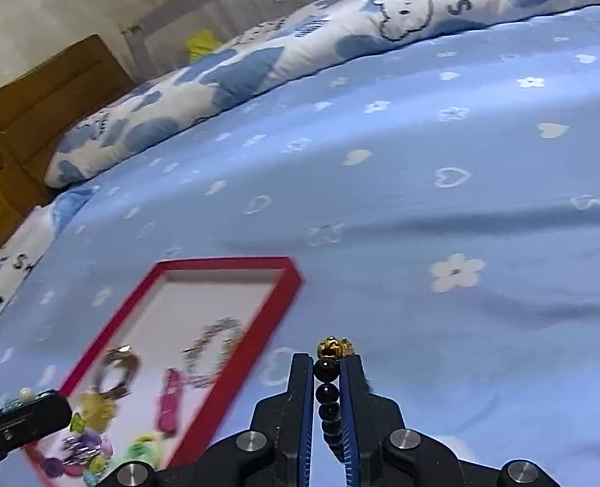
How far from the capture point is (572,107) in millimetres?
370

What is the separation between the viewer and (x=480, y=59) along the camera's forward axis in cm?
60.1

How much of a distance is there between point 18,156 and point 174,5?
0.979 metres

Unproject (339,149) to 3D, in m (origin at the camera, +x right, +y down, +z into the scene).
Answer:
(0.055, -0.132, 0.531)

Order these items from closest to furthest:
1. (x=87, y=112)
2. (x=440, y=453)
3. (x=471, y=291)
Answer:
(x=440, y=453), (x=471, y=291), (x=87, y=112)

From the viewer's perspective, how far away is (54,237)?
0.964 meters

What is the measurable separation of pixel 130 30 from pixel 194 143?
1296mm

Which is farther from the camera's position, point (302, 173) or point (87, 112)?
point (87, 112)

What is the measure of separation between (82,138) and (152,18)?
76.3cm

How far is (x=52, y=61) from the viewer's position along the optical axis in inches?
54.90

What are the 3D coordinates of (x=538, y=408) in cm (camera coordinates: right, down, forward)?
(13.1, 9.0, 16.9)

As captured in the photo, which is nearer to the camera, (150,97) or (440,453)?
(440,453)

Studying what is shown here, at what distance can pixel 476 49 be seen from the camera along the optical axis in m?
0.652

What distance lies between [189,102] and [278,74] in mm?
293

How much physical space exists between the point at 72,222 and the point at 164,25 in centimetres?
118.9

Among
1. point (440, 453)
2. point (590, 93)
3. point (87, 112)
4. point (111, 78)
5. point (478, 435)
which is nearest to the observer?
point (440, 453)

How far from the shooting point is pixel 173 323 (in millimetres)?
393

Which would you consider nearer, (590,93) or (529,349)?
(529,349)

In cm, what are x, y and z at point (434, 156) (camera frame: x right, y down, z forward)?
(15.2, -10.0, 41.6)

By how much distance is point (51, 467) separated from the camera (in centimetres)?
27.6

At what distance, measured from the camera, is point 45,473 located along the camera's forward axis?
0.268m

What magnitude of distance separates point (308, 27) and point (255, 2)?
69.2cm

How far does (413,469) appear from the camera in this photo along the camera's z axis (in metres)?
0.069
